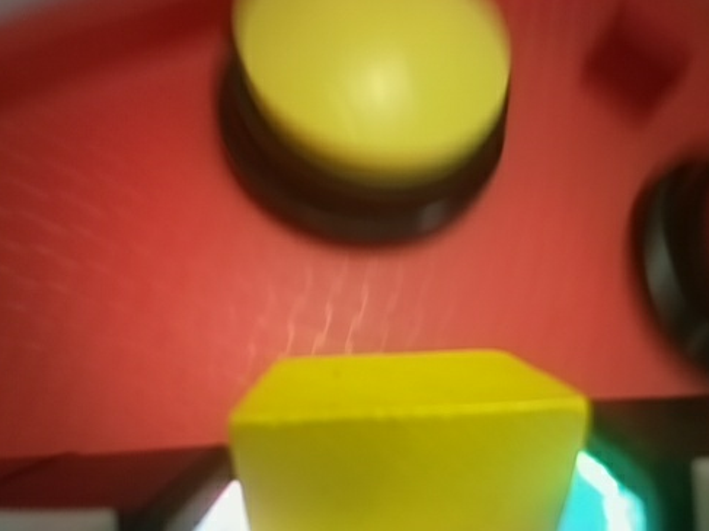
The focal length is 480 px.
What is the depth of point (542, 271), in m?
0.158
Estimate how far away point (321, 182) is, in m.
0.129
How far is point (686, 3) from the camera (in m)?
0.209
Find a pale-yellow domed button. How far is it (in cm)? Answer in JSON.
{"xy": [373, 53], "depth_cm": 12.1}
